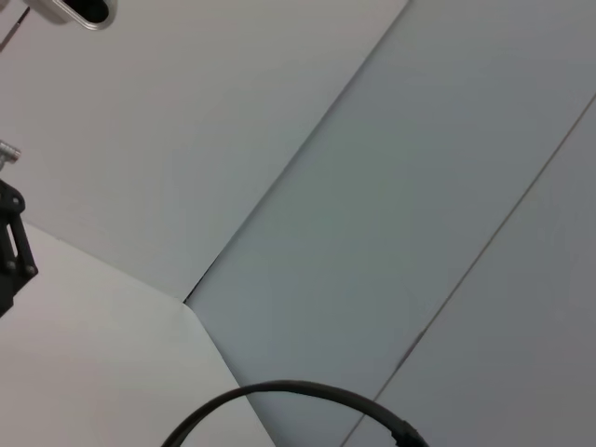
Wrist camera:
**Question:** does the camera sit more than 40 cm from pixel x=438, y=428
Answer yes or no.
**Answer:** yes

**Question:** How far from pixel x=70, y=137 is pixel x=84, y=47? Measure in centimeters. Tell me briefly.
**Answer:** It comes to 11.8 cm.

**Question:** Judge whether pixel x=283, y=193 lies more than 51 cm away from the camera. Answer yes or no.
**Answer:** yes

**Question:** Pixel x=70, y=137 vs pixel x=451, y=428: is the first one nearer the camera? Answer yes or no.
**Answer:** no

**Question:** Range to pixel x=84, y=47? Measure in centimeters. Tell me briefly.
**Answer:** Around 71.3 cm.

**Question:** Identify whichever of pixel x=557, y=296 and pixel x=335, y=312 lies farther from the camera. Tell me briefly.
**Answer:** Pixel x=335, y=312, I'd say.

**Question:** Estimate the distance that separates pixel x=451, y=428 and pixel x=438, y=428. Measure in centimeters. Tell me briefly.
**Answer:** They're about 1.4 cm apart.

